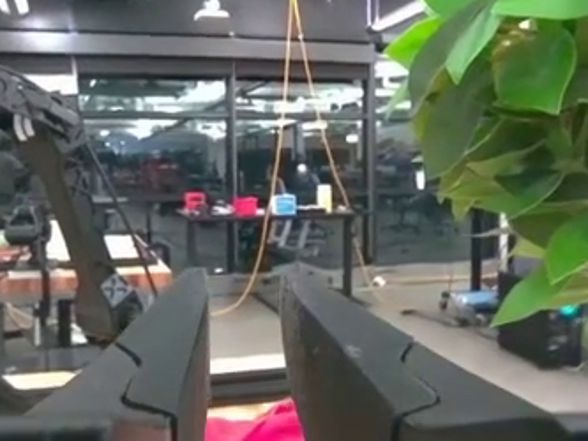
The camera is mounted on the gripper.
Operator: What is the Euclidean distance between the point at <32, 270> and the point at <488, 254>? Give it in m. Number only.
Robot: 3.80
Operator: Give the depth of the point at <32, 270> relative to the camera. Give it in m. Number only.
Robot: 1.61
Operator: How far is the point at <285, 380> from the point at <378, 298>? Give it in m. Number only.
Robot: 3.91
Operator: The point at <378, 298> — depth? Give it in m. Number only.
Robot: 4.66
